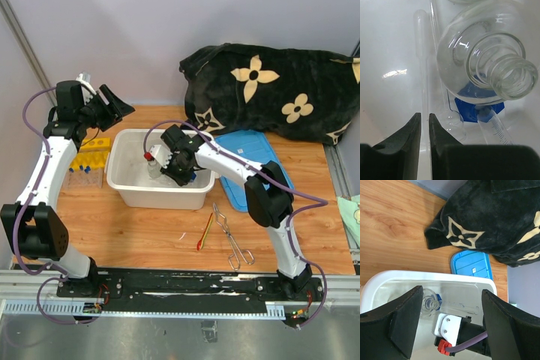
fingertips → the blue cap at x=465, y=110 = 5.7 centimetres
